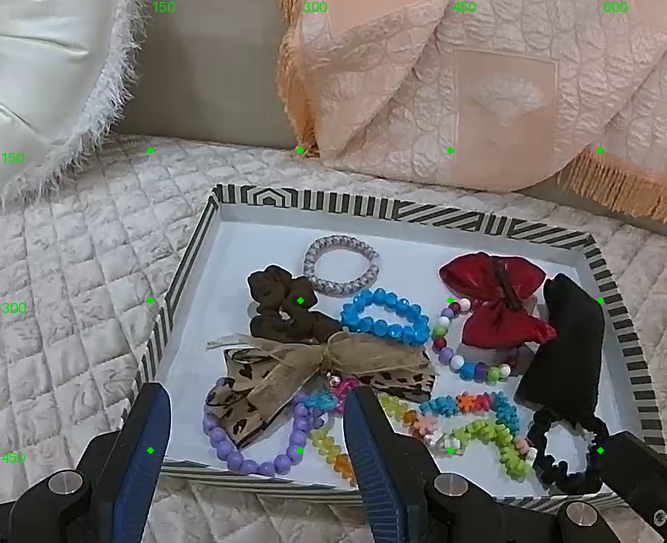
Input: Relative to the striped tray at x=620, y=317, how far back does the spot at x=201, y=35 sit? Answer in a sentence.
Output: Compared with the striped tray at x=620, y=317, the spot at x=201, y=35 is farther from the lens by 0.136 metres.
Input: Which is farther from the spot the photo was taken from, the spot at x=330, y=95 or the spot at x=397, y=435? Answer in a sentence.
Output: Out of the spot at x=330, y=95 and the spot at x=397, y=435, the one further from the camera is the spot at x=330, y=95.
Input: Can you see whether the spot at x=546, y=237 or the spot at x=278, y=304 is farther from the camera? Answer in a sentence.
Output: Measured from the camera, the farther of the spot at x=546, y=237 and the spot at x=278, y=304 is the spot at x=546, y=237.
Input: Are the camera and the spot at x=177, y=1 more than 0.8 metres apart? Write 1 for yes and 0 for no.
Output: 0
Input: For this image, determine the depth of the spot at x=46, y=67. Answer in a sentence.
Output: The distance from the camera to the spot at x=46, y=67 is 0.324 metres.
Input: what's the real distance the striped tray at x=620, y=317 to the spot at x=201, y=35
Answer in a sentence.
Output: The striped tray at x=620, y=317 and the spot at x=201, y=35 are 0.482 metres apart.
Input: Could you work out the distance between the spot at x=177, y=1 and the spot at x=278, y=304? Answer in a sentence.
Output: The actual distance between the spot at x=177, y=1 and the spot at x=278, y=304 is close to 0.363 metres.
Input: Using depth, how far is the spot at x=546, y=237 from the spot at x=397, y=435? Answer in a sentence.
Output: The direct distance between the spot at x=546, y=237 and the spot at x=397, y=435 works out to 0.325 metres.
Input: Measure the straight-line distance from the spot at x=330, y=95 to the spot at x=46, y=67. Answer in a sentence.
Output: From the spot at x=330, y=95 to the spot at x=46, y=67 it is 0.268 metres.
